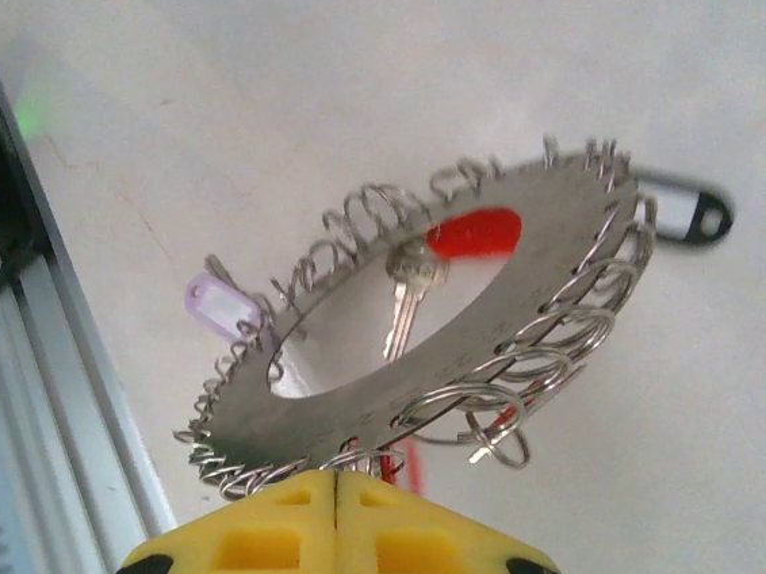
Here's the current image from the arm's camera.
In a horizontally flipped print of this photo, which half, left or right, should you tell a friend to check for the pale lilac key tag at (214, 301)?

right

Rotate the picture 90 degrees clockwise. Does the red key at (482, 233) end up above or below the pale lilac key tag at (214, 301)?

below

